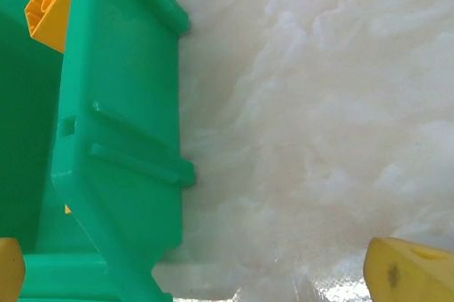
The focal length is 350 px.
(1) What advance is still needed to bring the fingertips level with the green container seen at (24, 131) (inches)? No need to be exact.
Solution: 5 inches
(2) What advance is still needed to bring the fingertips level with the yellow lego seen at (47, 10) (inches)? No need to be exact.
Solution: 4 inches
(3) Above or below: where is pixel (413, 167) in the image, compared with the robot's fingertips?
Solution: Above
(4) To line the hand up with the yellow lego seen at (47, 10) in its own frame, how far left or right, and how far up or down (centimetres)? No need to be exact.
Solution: Left 7 centimetres / up 5 centimetres
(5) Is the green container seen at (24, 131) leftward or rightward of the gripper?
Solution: Left
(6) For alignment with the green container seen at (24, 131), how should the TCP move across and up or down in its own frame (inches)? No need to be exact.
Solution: Left 4 inches / down 1 inch
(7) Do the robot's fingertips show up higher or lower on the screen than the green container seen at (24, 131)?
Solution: Lower
